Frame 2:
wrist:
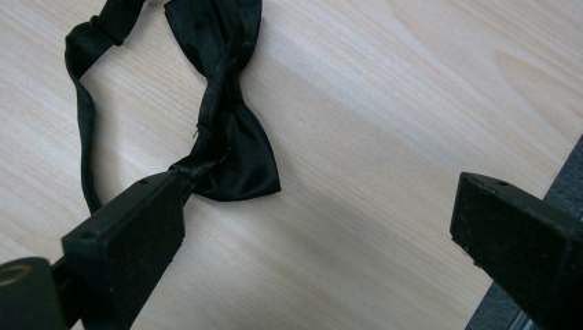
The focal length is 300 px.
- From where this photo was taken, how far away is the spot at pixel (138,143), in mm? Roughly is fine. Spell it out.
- one hundred forty-eight millimetres
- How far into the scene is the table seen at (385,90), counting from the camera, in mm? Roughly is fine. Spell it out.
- one hundred fifty-two millimetres
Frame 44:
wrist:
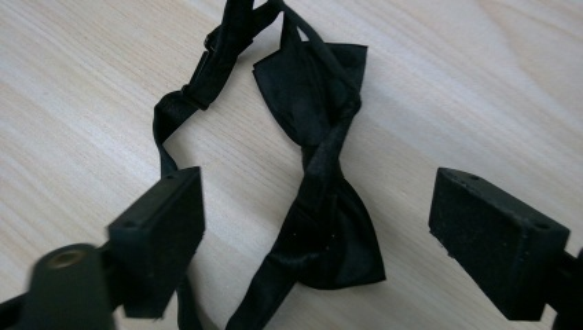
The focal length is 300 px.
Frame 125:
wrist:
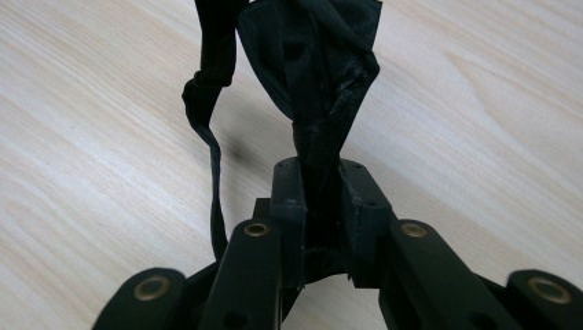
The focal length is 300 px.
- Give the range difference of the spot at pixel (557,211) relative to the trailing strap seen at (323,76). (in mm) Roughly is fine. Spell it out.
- seventy millimetres
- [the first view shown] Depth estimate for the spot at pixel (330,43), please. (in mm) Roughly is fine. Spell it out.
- one hundred fifty-two millimetres
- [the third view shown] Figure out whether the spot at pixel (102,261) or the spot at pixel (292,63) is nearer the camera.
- the spot at pixel (292,63)
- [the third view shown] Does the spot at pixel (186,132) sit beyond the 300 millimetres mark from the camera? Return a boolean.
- false
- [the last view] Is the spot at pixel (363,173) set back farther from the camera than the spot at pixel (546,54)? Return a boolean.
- false
